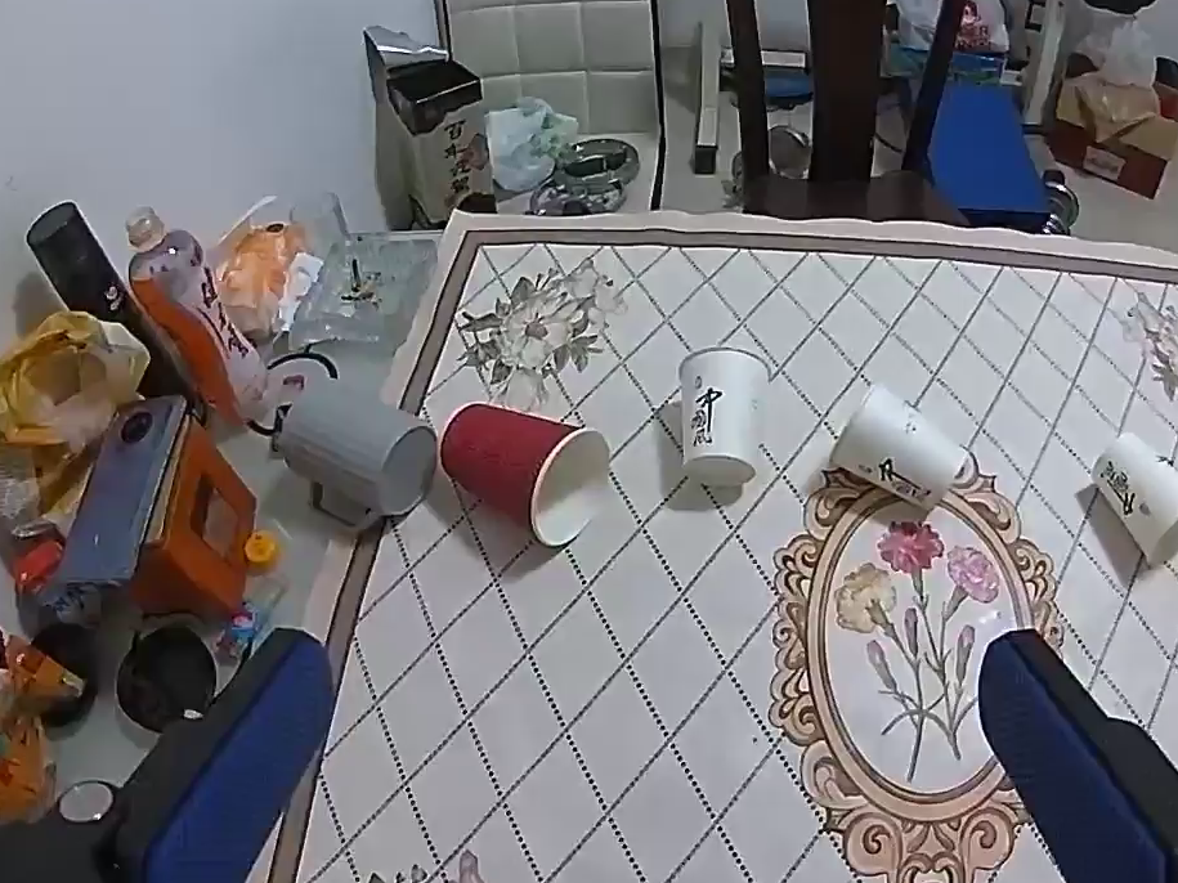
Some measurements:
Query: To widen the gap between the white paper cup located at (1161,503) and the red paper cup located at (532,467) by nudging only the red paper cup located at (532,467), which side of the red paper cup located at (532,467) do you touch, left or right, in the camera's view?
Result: right
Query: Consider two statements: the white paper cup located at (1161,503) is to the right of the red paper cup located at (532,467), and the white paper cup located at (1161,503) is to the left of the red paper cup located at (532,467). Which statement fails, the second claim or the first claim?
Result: the second claim
